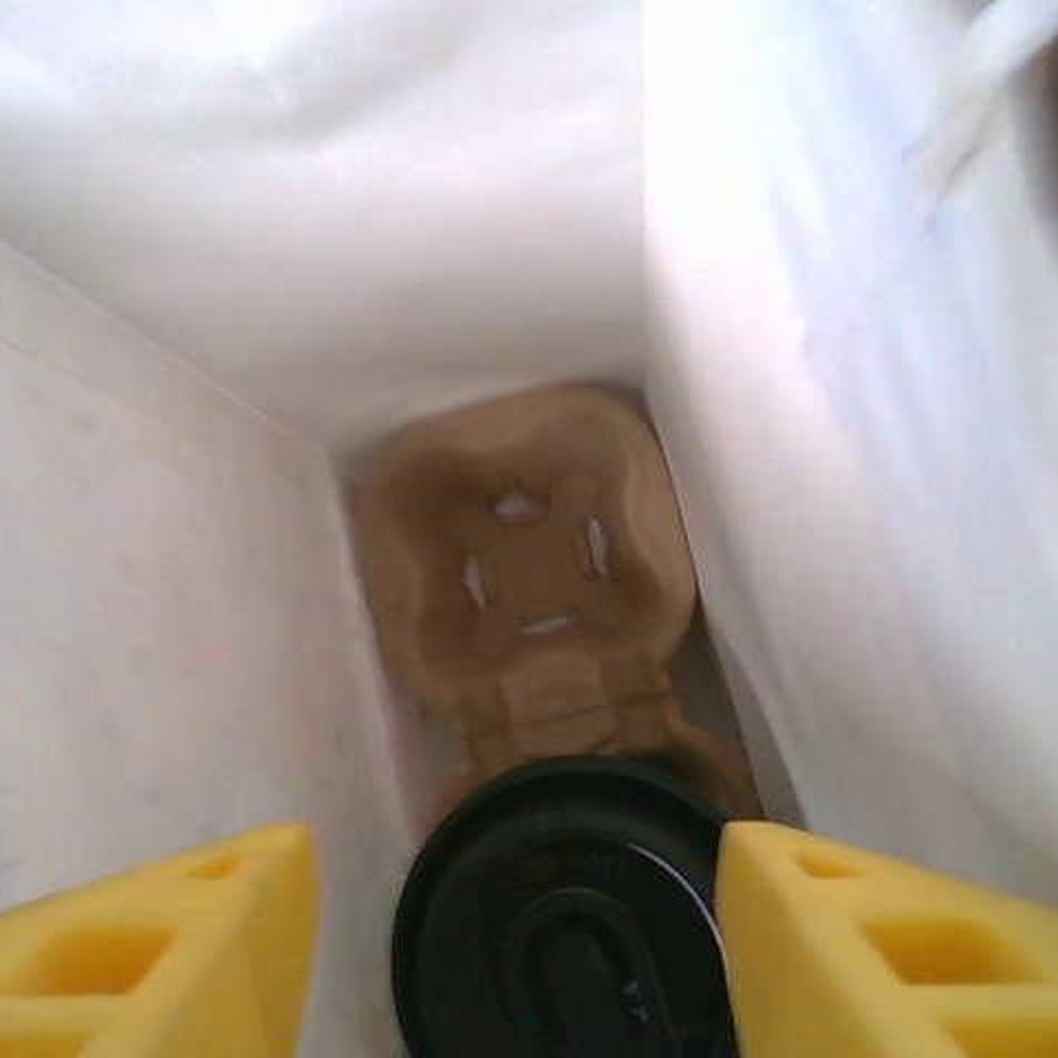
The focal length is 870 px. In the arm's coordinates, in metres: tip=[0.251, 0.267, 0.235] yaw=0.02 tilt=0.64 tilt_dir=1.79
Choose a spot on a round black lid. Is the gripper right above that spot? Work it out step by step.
Round black lid: at (554, 920)
Going straight down, the gripper lands at: (580, 778)
Gap right in the image ≈ -0.005 m
Gap up in the image ≈ -0.028 m
Image right, in the arm's axes = (cos(yaw), sin(yaw)) = (cos(0.02), sin(0.02)) = (1.000, 0.020)
Image up, in the arm's axes = (-sin(yaw), cos(yaw)) = (-0.020, 1.000)
Move = gap right × image right + gap up × image up = -0.005 × (1.000, 0.020) + (-0.028) × (-0.020, 1.000) = (-0.004, -0.028) m
Goal = tip + move = (0.251, 0.267) + (-0.004, -0.028) = (0.247, 0.239) m
Distance to move = √((-0.004)² + (-0.028)²) = 0.028 m
Lined up (within 0.02 m)? 0.028 ≥ 0.02, so no
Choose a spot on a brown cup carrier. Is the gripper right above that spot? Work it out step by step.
Brown cup carrier: at (525, 552)
Going straight down, the gripper lands at: (580, 778)
Gap right in the image ≈ -0.026 m
Gap up in the image ≈ 0.070 m
Image right, in the arm's axes = (cos(yaw), sin(yaw)) = (cos(0.02), sin(0.02)) = (1.000, 0.020)
Image up, in the arm's axes = (-sin(yaw), cos(yaw)) = (-0.020, 1.000)
Move = gap right × image right + gap up × image up = -0.026 × (1.000, 0.020) + 0.070 × (-0.020, 1.000) = (-0.027, 0.069) m
Goal = tip + move = (0.251, 0.267) + (-0.027, 0.069) = (0.224, 0.336) m
Distance to move = √((-0.027)² + 0.069²) = 0.074 m
Lined up (within 0.02 m)? 0.074 ≥ 0.02, so no
